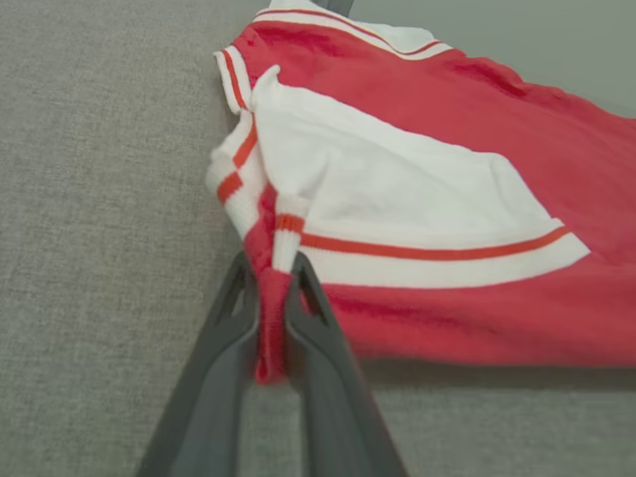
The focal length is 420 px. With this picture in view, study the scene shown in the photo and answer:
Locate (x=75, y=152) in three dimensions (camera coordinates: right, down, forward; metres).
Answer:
(-0.097, -0.035, 0.156)

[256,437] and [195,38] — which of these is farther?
[195,38]

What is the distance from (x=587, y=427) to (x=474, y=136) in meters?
0.159

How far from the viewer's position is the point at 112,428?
105mm

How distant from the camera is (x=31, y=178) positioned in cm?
14.2

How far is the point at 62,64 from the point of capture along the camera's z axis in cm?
19.0

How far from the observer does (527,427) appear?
15.1cm

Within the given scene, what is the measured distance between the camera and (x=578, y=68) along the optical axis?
0.812 meters

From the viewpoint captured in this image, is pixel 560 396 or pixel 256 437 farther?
pixel 560 396

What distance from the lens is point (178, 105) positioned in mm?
196

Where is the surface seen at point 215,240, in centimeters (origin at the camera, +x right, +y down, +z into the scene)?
(-3.8, 0.1, 15.2)

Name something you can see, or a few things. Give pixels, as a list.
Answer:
- red cloth (271, 324)

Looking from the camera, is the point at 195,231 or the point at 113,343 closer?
the point at 113,343

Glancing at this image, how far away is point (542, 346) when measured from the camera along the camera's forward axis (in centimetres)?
16.1

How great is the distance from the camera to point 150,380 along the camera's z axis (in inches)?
4.55

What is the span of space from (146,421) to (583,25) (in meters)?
0.905

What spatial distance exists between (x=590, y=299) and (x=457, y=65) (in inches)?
8.07

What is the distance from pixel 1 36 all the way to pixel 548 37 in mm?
824
